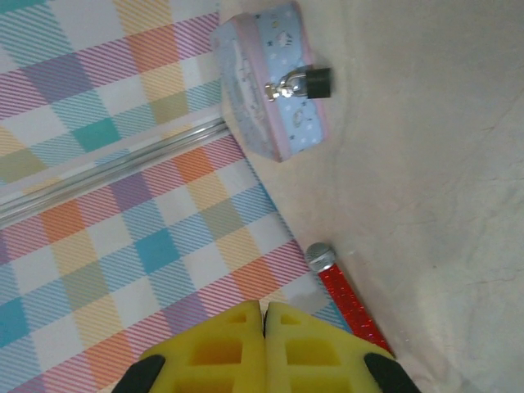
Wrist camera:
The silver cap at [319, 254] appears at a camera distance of 549 mm.
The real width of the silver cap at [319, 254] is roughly 49 mm.
